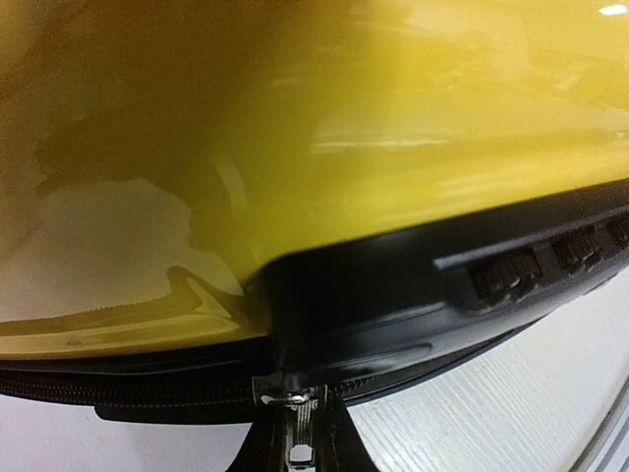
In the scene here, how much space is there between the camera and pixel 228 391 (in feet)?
0.259

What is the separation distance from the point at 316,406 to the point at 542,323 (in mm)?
217

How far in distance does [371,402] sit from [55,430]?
8.53 inches

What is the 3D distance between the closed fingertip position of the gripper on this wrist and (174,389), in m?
0.039

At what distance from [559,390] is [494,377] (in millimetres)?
65

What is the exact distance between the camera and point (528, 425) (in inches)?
6.76

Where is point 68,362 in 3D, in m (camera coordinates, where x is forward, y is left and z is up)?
(0.075, 0.068, -0.038)

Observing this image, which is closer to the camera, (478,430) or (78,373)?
(78,373)

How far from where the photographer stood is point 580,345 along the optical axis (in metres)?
0.196

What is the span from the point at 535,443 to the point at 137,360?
0.828ft

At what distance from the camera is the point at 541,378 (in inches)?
7.34

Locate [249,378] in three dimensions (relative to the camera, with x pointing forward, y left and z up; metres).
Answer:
(0.078, 0.014, -0.037)

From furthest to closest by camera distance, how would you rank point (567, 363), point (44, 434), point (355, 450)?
point (567, 363), point (44, 434), point (355, 450)

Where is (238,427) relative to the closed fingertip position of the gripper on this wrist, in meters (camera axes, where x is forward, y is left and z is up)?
(0.079, 0.039, -0.063)

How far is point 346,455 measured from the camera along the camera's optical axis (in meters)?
0.060

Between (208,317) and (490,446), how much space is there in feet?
0.698

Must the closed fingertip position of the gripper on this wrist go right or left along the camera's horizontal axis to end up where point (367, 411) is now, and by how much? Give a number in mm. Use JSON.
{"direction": "right", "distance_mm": 37}

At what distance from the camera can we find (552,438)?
6.52 inches

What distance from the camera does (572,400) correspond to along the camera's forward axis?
17.7 cm

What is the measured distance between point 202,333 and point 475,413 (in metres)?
0.195

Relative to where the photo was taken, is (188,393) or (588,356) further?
(588,356)

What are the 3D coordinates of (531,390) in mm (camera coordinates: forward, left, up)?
(183, -160, -113)

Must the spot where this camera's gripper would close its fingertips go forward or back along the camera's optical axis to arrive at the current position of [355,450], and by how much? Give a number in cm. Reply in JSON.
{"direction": "back", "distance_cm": 3.2}

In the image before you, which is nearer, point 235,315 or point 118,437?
point 235,315

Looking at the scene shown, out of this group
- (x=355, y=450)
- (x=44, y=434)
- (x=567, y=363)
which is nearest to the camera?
(x=355, y=450)

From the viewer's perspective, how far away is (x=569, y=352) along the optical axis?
0.194 metres

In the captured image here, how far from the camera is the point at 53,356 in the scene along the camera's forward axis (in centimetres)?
7.4
